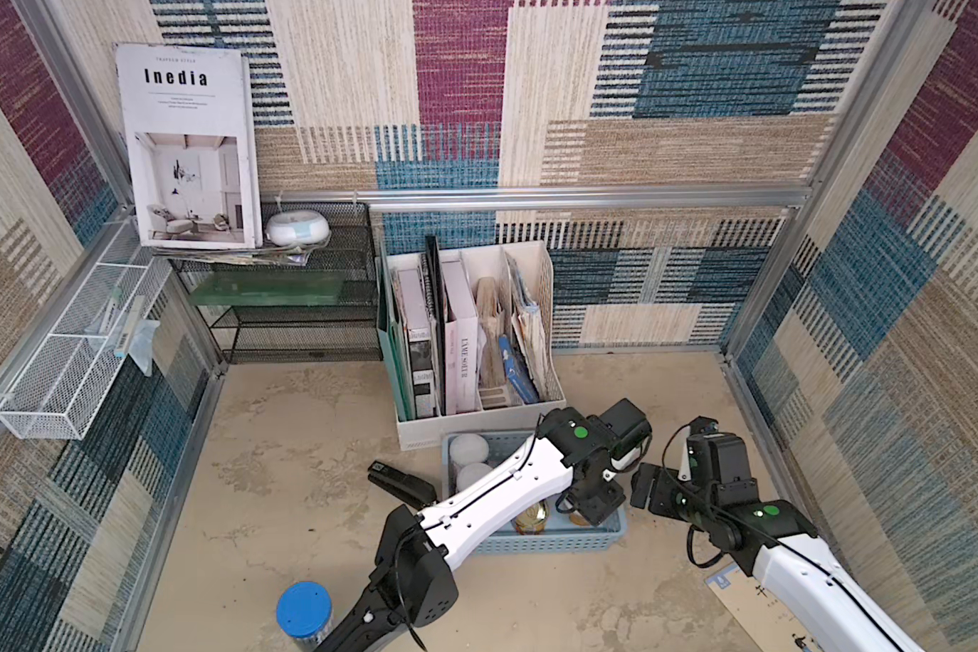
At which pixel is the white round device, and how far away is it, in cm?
(285, 227), 89.6 cm
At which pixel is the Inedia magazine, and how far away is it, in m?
(194, 135), 0.782 m
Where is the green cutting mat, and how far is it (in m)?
(223, 288), 0.994 m
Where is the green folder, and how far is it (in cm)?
(395, 340), 86.7 cm
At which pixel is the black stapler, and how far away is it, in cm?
(411, 489), 96.1 cm
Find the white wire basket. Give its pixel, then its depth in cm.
(53, 396), 71.1 cm
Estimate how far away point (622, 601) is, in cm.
88.0
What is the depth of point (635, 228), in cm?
104.5
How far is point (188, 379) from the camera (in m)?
1.161
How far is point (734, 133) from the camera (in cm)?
89.5
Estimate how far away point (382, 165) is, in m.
0.929
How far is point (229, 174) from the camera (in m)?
0.800
